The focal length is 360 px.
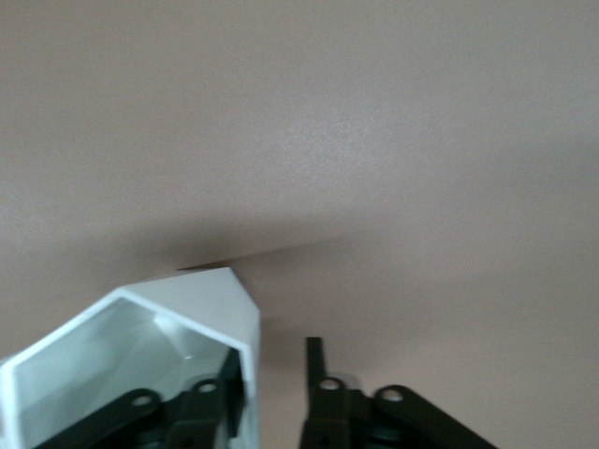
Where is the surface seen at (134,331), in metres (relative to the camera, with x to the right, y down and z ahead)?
(-0.085, 0.053, 0.182)

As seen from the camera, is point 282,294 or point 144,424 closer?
point 144,424

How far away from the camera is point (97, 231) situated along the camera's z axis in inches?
7.90

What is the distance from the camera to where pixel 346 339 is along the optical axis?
0.211 m

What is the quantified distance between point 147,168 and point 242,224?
60 mm

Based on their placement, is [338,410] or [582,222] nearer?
[338,410]

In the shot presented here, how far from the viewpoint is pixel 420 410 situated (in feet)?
0.336

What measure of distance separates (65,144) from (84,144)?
0.42 inches

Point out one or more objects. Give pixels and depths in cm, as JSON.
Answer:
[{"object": "cup", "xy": [130, 341], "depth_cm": 17.7}]

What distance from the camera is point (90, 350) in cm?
15.3

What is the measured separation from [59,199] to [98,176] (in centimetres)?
2.6

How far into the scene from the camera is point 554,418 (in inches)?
8.64

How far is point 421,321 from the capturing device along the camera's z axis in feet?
0.694

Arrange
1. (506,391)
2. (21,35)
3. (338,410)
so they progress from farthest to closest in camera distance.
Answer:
(506,391) > (21,35) > (338,410)

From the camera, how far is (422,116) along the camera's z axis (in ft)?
0.660

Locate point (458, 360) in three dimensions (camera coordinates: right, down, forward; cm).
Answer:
(9.3, 8.0, 21.4)

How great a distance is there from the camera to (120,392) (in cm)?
15.9

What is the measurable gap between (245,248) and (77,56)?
0.137 m
